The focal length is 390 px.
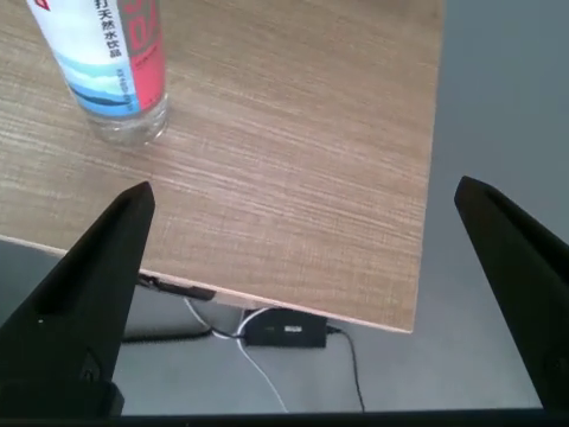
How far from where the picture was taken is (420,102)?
14.14 inches

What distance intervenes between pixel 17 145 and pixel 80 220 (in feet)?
0.223

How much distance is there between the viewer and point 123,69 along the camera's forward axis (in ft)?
0.626

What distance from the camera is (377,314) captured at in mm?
292

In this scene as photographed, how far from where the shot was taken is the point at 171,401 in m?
0.910

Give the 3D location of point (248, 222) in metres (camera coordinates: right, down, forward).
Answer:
(-0.027, 0.006, 0.284)

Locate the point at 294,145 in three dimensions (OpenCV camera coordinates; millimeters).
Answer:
(7, -55, 312)

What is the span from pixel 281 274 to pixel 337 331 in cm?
80.4

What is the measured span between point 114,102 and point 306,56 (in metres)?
0.184

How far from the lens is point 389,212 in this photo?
0.319 m

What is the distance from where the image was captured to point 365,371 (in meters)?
1.015

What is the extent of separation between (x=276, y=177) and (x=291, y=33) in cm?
13.6

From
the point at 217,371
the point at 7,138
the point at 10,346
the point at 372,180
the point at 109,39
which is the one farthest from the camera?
the point at 217,371

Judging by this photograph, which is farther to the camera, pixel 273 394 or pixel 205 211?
pixel 273 394

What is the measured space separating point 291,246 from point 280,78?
142 millimetres

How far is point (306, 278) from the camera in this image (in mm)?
284

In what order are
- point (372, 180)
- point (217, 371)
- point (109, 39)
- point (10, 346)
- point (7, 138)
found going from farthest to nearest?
1. point (217, 371)
2. point (372, 180)
3. point (7, 138)
4. point (109, 39)
5. point (10, 346)

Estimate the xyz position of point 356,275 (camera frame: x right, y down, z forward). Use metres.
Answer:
(0.054, 0.047, 0.296)

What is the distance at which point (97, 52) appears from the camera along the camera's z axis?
17.4 cm

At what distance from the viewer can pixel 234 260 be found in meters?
0.273

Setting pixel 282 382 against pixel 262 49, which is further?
pixel 282 382

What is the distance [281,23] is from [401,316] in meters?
0.266

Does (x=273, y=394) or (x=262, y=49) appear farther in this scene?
(x=273, y=394)
